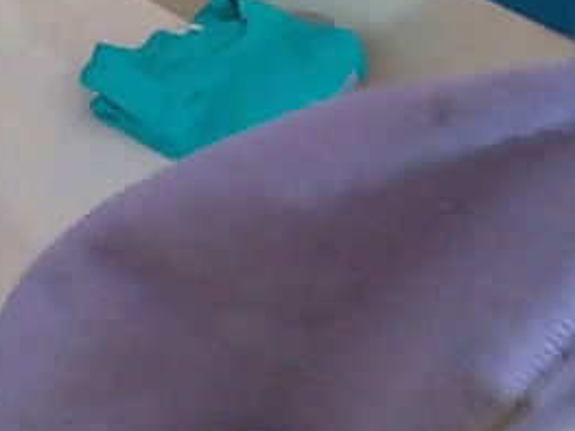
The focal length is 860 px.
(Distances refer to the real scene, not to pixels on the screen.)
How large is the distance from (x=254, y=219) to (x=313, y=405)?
20 millimetres

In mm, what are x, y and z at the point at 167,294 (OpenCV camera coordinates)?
(-14, 9, 99)

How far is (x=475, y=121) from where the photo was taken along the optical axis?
2.94 inches

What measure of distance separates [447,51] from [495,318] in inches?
26.85

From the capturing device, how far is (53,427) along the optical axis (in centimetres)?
11.2

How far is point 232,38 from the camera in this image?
703mm

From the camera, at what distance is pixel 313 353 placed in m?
0.091

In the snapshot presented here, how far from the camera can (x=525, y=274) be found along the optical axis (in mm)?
71

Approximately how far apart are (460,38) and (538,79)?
67.1 centimetres

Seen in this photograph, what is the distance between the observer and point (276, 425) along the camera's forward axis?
0.095m

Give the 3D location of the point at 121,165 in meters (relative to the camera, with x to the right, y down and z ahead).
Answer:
(-0.119, -0.037, 0.619)

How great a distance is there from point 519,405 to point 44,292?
0.196 ft

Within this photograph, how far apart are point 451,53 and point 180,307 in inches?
26.06

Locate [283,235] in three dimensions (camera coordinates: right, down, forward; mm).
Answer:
(0, 2, 89)

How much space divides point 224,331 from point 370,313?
2.0 centimetres

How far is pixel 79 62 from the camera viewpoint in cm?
70.0

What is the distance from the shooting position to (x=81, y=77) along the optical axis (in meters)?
0.619

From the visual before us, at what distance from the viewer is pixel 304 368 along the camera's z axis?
0.092 m
